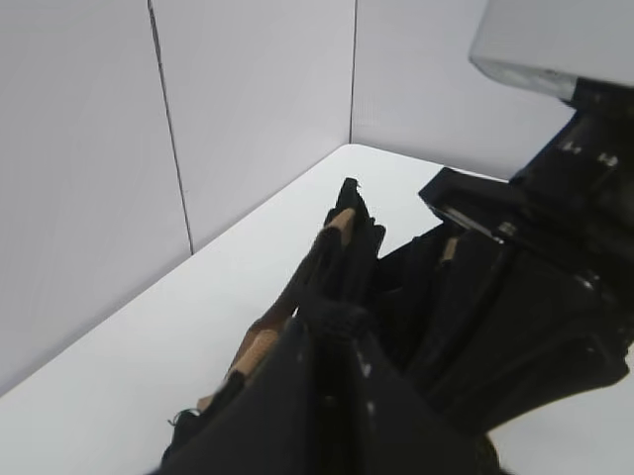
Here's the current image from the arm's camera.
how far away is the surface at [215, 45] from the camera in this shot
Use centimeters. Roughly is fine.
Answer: 56
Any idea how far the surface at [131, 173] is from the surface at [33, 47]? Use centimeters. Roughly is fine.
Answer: 15
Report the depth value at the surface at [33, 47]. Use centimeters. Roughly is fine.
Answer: 39
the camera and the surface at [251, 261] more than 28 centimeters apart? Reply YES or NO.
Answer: YES.
